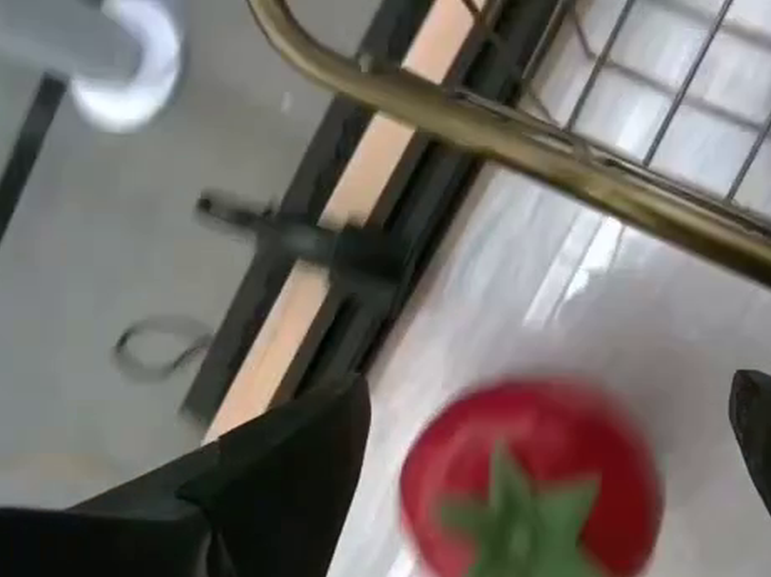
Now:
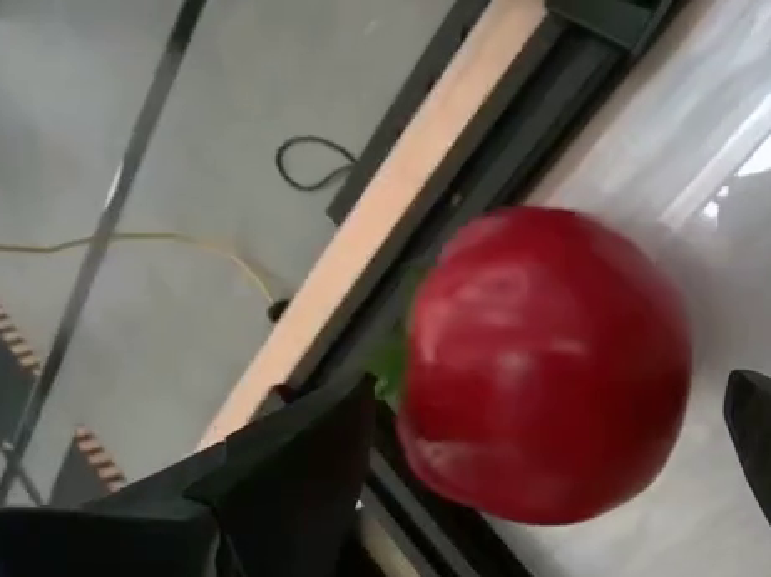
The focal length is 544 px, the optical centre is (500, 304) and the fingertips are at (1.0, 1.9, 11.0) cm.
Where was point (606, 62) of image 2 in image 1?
[376, 319]
